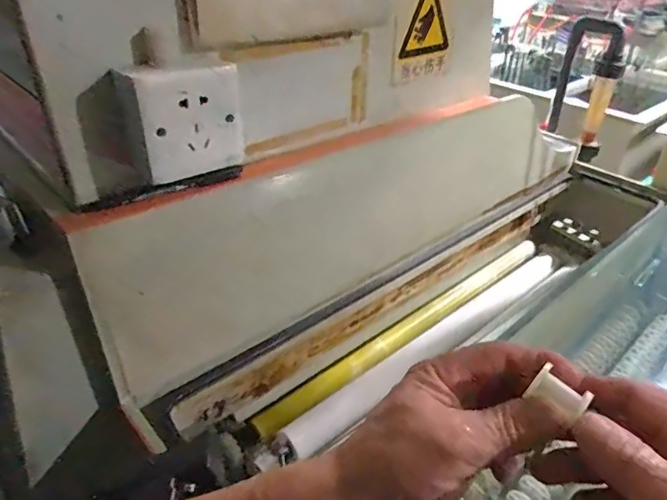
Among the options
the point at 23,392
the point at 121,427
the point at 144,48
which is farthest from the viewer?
the point at 121,427

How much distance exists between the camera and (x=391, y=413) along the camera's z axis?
0.26 meters

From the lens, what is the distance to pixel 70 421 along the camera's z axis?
50.2 centimetres

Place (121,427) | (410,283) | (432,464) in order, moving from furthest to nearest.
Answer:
1. (410,283)
2. (121,427)
3. (432,464)

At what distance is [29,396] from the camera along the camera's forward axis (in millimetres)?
472

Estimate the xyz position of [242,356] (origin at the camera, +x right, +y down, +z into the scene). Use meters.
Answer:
(-0.103, 0.121, 0.580)

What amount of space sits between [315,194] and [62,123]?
25.0 centimetres

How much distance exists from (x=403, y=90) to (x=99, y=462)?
0.54m

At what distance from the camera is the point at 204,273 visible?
0.52 m

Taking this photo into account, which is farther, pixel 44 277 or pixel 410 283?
pixel 410 283

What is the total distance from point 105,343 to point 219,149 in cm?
20.4

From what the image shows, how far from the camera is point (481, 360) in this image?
0.28m

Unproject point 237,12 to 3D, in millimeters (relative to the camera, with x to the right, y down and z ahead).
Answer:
(-81, -201, 431)

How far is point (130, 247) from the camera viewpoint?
17.37 inches

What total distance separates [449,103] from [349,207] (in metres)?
0.23

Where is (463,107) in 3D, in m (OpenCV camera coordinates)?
(0.187, -0.205, 0.708)

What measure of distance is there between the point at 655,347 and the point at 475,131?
47.0 cm

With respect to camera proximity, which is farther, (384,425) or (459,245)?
(459,245)

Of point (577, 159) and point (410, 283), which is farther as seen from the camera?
point (577, 159)

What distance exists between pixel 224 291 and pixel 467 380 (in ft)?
1.07

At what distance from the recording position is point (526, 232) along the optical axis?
1.03 m

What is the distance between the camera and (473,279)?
3.073ft

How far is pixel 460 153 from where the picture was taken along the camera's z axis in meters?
0.73
